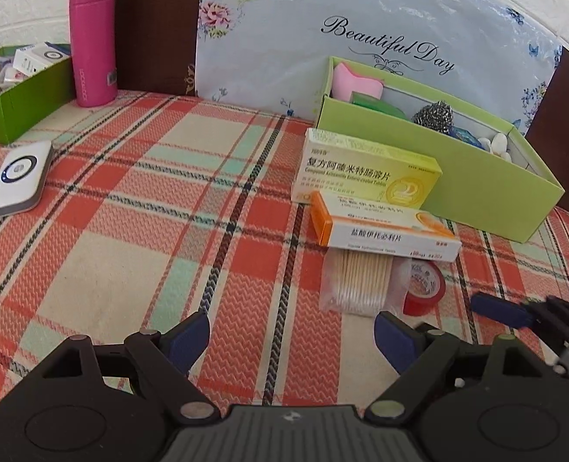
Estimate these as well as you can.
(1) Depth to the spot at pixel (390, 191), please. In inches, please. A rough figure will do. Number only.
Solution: 11
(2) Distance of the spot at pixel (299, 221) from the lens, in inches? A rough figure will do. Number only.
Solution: 11
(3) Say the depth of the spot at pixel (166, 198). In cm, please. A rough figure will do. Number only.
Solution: 26
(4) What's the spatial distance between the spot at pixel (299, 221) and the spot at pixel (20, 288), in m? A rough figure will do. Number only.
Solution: 0.23
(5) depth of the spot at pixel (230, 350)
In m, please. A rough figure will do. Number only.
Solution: 0.19
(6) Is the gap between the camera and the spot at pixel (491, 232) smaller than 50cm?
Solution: Yep.
